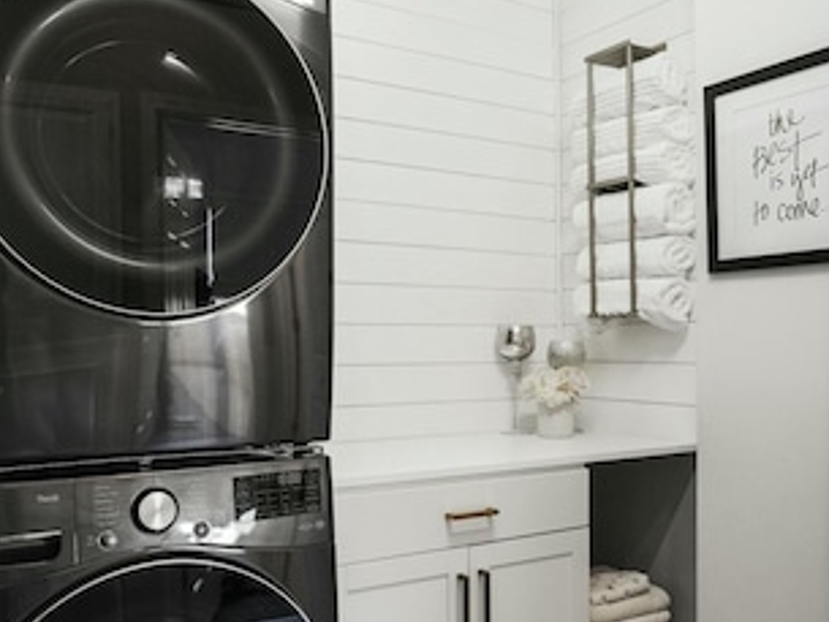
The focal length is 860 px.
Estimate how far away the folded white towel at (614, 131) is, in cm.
247.5
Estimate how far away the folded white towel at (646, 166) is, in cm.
241.0
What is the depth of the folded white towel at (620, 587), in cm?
248.8
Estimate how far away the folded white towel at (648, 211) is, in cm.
236.1
